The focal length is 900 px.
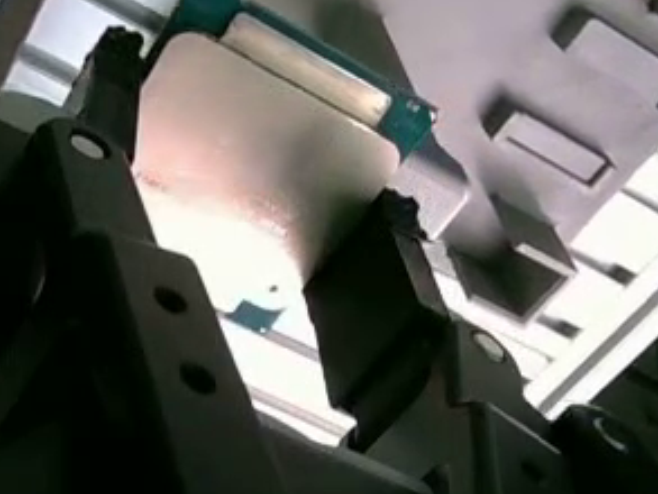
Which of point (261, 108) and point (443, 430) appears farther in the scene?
point (261, 108)

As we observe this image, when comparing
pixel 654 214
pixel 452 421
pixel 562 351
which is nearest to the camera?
pixel 452 421

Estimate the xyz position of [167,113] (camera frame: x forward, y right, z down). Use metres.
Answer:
(0.134, -0.025, -0.020)

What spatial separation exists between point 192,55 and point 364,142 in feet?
0.104

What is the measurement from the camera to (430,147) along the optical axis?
0.269m

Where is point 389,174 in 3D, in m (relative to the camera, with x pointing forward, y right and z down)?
(0.149, 0.009, -0.012)

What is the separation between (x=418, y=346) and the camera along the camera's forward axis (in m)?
0.127

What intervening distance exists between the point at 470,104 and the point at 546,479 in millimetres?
324

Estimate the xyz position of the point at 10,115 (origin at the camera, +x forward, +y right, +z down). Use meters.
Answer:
(0.114, -0.042, -0.018)

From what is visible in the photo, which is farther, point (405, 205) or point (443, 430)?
point (405, 205)

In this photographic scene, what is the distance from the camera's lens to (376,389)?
0.427 ft

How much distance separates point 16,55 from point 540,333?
0.302 metres

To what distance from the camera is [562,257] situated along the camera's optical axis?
416mm

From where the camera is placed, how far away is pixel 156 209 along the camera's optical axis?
13.8 cm

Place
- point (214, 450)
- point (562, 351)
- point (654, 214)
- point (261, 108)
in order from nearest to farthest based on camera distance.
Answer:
point (214, 450)
point (261, 108)
point (654, 214)
point (562, 351)

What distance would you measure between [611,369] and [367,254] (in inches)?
15.65

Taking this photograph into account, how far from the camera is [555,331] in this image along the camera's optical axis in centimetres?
49.5

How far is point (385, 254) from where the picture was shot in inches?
5.49

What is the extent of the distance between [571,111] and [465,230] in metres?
0.073

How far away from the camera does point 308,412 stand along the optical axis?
508 mm

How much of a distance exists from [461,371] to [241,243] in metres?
0.046

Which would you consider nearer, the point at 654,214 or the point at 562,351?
the point at 654,214

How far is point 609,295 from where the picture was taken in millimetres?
482
